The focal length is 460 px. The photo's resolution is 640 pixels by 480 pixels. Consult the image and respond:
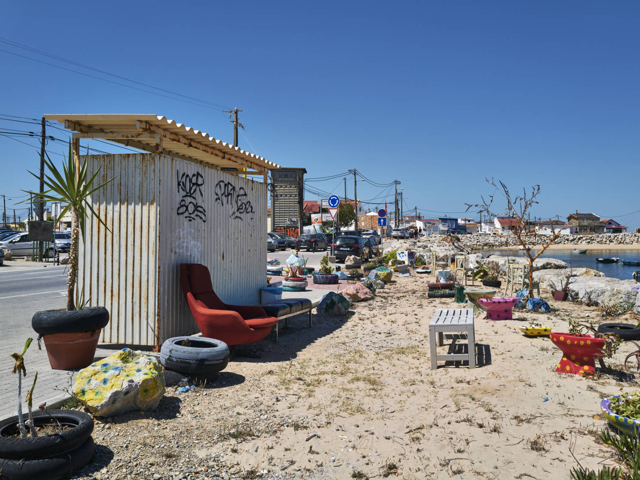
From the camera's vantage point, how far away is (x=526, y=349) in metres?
6.83

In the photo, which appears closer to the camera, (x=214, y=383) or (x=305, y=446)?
(x=305, y=446)

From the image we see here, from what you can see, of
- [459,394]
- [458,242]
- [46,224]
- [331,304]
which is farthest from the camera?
[458,242]

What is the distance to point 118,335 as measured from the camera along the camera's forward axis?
21.3 ft

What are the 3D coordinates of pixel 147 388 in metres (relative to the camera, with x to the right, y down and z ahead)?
(-1.59, 1.36, 4.31)

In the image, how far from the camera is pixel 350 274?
17.6 m

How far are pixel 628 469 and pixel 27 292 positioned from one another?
14011mm

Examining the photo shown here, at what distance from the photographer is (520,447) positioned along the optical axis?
3735mm

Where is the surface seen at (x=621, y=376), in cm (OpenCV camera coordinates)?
(358, 163, 540)

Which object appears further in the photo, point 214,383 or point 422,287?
point 422,287

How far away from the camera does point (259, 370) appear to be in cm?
606

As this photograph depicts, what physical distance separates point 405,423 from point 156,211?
163 inches

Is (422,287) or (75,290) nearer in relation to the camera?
(75,290)

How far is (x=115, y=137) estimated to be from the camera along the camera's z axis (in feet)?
21.7

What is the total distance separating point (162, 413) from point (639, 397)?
4.24 m

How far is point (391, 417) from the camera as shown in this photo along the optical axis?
4.53 meters

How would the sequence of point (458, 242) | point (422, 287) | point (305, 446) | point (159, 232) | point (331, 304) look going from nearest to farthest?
point (305, 446)
point (159, 232)
point (331, 304)
point (422, 287)
point (458, 242)

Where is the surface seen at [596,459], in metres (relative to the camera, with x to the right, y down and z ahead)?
(2.12, 1.68, 3.47)

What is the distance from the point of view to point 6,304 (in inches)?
420

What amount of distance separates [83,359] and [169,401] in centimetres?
135

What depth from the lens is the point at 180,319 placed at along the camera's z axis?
22.4ft

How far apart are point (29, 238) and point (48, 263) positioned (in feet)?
4.94

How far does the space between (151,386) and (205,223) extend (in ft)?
11.4
